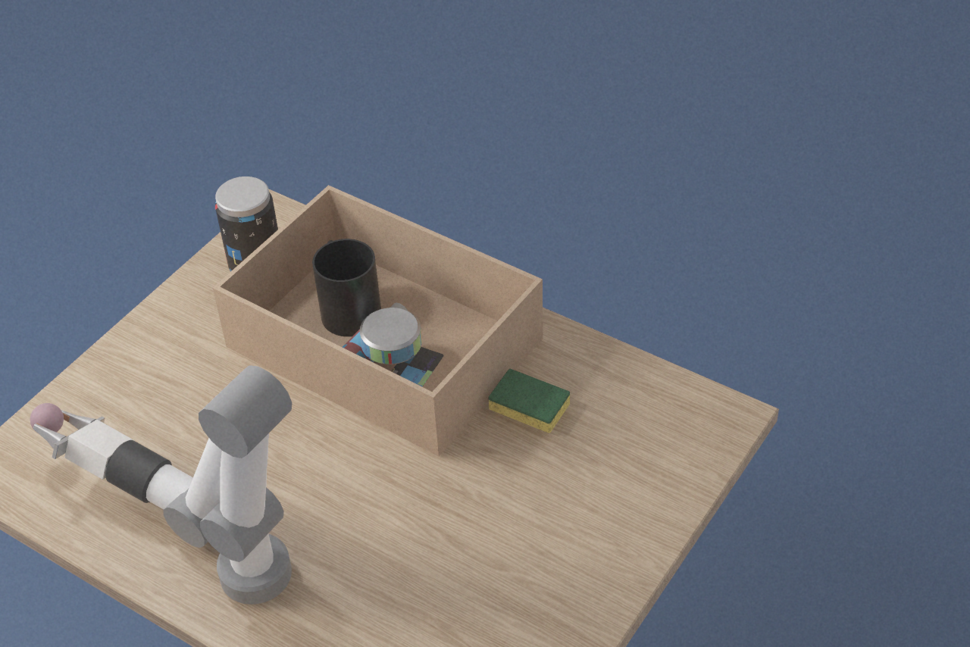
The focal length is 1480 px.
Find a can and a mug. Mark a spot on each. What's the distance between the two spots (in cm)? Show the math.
Can: at (390, 336), depth ~ 203.2 cm
Mug: at (348, 295), depth ~ 208.7 cm
Difference in the image plane ~ 8.6 cm
Depth difference = 208.7 - 203.2 = 5.5 cm
Total distance = sqrt(difference in the image plane**2 + depth difference**2) = sqrt(8.6**2 + 5.5**2) = 10.2 cm
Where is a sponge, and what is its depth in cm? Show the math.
Location: (529, 400)
Opposite edges: (495, 387), (562, 413)
Apparent size = sqrt((562 - 495)**2 + (413 - 387)**2) = 72 px
Real size ~ 10.2 cm
Distance = focal length * real size / apparent size = 1480 * 10.2 / 72 = 209.7 cm
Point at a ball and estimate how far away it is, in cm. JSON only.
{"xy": [47, 417], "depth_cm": 192.3}
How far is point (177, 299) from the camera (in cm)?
221.9
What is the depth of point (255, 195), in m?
2.163
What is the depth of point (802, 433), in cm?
299.0
